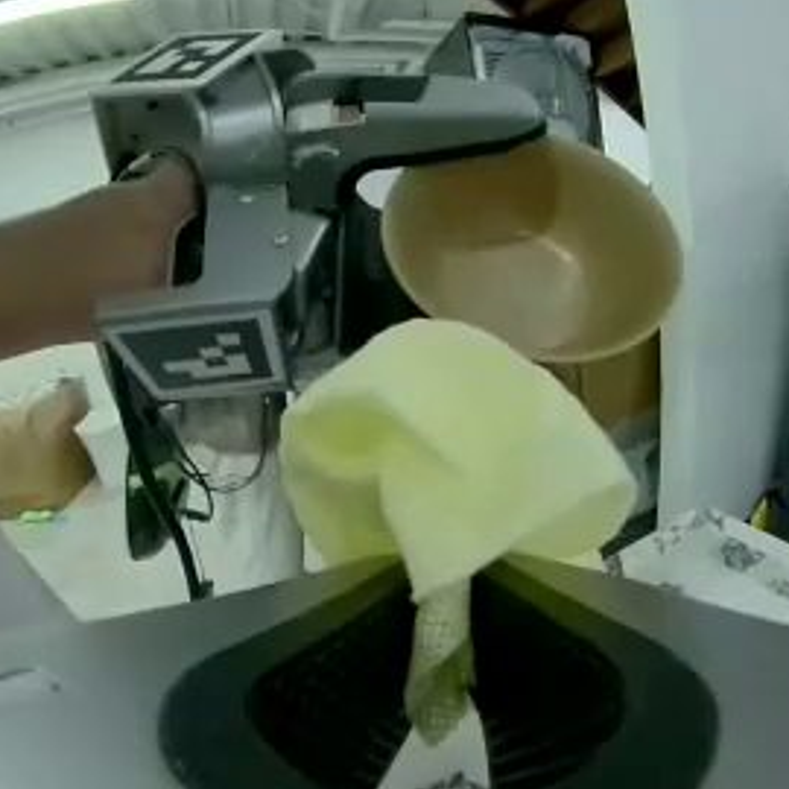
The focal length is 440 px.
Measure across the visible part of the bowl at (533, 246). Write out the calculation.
Physical size ≈ 12.3 cm
Edge pixels: (399, 181), (671, 302)
Apparent size = √((671 − 399)² + (302 − 181)²) = 298 px
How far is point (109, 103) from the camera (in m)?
0.141
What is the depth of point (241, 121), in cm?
13.2
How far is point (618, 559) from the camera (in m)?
0.395
